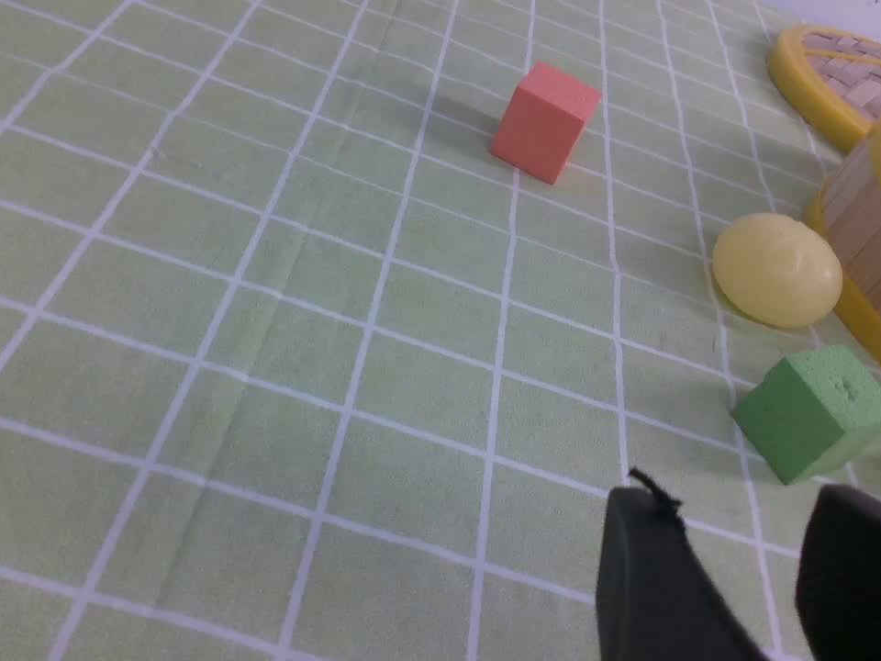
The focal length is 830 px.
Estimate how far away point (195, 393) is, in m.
0.26
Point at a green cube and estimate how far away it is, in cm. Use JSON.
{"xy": [819, 407], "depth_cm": 29.7}
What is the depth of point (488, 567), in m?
0.25
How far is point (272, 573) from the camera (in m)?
0.23
